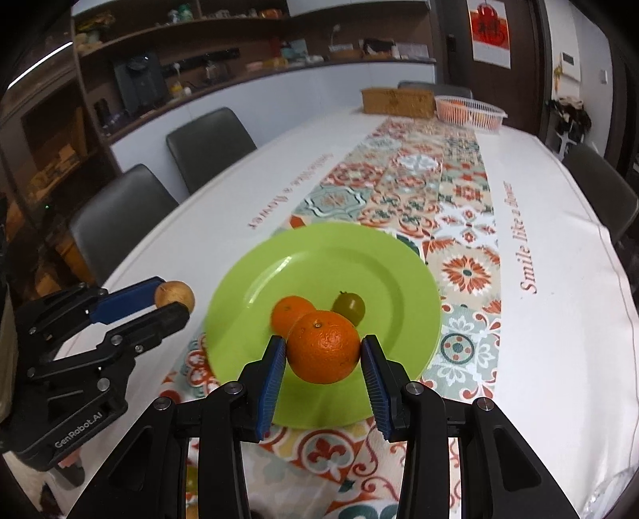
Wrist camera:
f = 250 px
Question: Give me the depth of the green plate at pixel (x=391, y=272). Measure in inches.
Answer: about 9.2 inches

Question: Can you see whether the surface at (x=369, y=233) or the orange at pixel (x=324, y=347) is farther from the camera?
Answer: the surface at (x=369, y=233)

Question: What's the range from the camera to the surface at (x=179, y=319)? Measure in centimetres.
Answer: about 12.4 centimetres

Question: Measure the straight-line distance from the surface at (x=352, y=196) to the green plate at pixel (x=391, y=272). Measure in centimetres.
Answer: about 17.7 centimetres

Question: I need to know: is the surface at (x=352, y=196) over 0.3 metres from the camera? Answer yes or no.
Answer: yes

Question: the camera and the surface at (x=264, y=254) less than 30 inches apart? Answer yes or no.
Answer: yes

